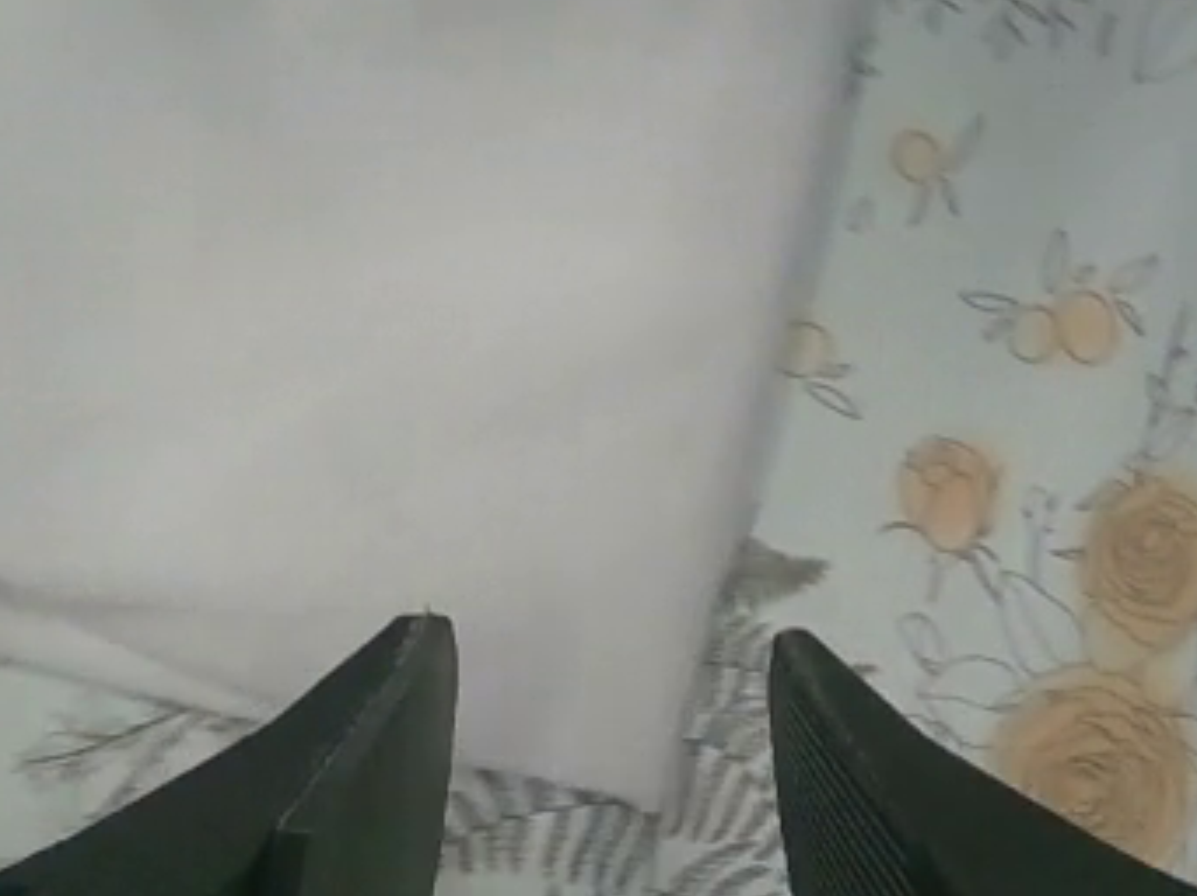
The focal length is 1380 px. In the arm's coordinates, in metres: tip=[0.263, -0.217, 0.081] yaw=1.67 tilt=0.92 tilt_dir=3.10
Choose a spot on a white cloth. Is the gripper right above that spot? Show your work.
White cloth: pixel (208, 229)
Where the gripper would land: (523, 613)
Error right in the picture ≈ -0.050 m
Error up in the picture ≈ 0.060 m
Picture right, in the arm's axes = (cos(yaw), sin(yaw)) = (cos(1.67), sin(1.67)) = (-0.099, 0.995)
Picture up, in the arm's axes = (-sin(yaw), cos(yaw)) = (-0.995, -0.099)
Move = error right × picture right + error up × picture up = -0.050 × (-0.099, 0.995) + 0.060 × (-0.995, -0.099) = (-0.055, -0.056) m
Goal = tip + move = (0.263, -0.217) + (-0.055, -0.056) = (0.208, -0.273) m
Distance to move = √((-0.055)² + (-0.056)²) = 0.078 m
Lined up (within 0.02 m)? 0.078 ≥ 0.02, so no
